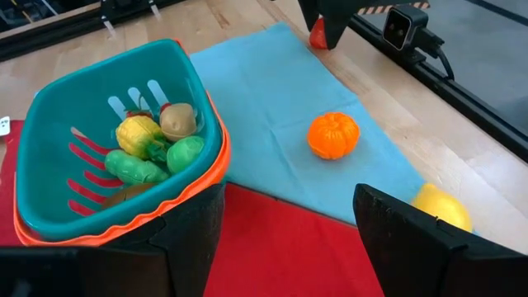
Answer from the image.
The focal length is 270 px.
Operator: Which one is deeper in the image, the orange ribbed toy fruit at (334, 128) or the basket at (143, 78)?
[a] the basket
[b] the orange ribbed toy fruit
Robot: a
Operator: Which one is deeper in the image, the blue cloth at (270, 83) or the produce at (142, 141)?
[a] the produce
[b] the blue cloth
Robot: b
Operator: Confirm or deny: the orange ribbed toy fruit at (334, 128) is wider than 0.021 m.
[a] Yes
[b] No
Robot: a
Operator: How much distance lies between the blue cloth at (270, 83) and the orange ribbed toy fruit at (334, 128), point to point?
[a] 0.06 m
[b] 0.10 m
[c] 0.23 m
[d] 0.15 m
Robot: d
